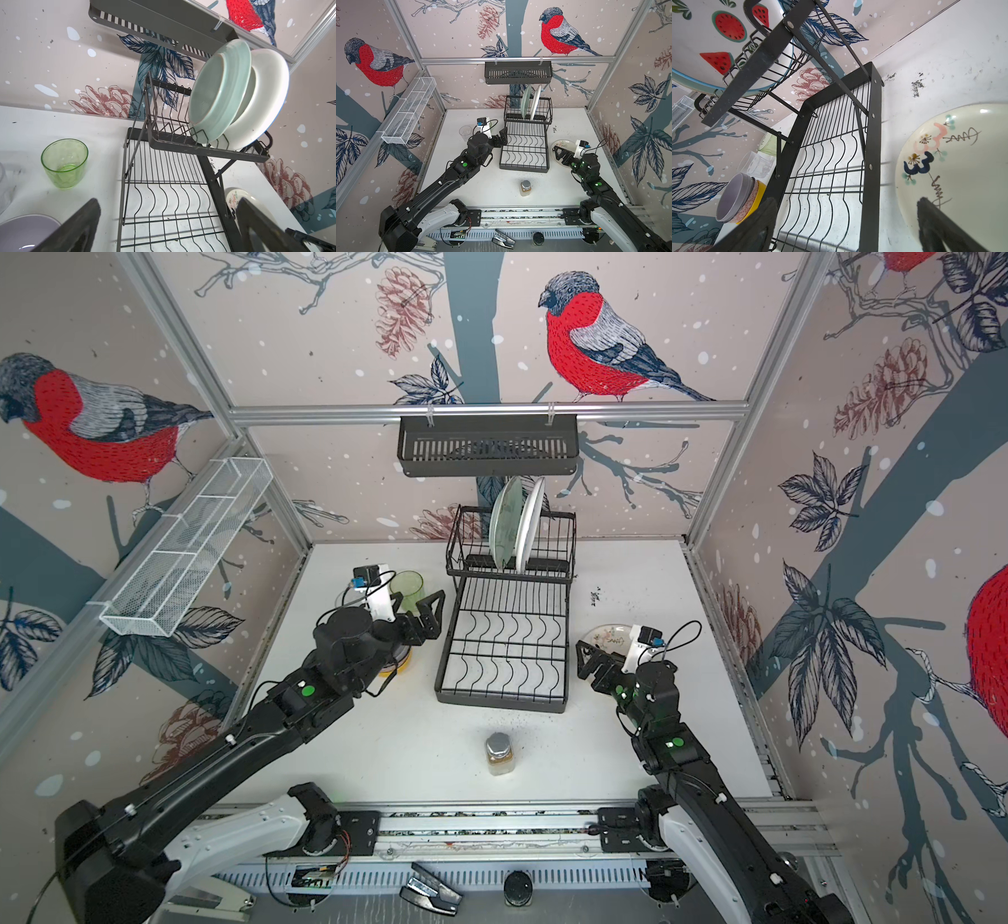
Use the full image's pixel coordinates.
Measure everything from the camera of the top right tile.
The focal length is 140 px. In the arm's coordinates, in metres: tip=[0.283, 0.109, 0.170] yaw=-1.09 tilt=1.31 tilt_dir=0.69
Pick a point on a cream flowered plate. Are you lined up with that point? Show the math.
Cream flowered plate: pixel (985, 174)
Spot straight below the gripper: (914, 233)
Gap right in the picture ≈ 0.096 m
Gap up in the picture ≈ 0.047 m
Picture right, in the arm's axes = (cos(yaw), sin(yaw)) = (cos(-1.09), sin(-1.09)) = (0.462, -0.887)
Picture up, in the arm's axes = (-sin(yaw), cos(yaw)) = (0.887, 0.462)
Move = gap right × picture right + gap up × picture up = 0.096 × (0.462, -0.887) + 0.047 × (0.887, 0.462) = (0.086, -0.063) m
New position = tip + move = (0.283, 0.109) + (0.086, -0.063) = (0.369, 0.046) m
Distance to move = √(0.086² + (-0.063)²) = 0.107 m
Lined up (within 0.02 m)? 0.107 ≥ 0.02, so no
